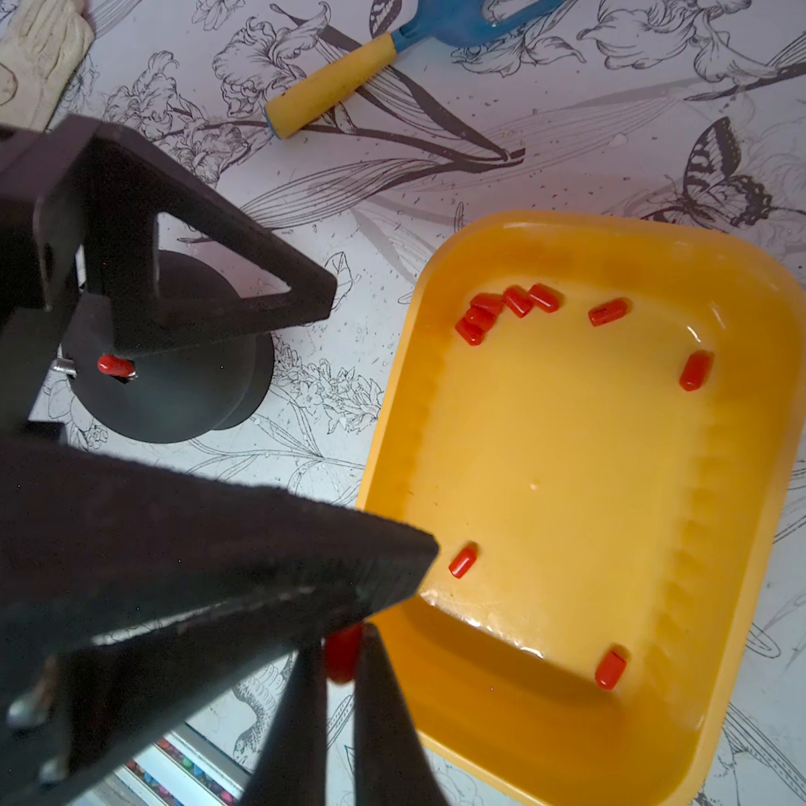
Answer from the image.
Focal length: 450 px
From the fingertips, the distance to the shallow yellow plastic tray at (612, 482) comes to 219 mm.
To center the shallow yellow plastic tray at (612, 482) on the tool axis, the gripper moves 151 mm right and 66 mm down.
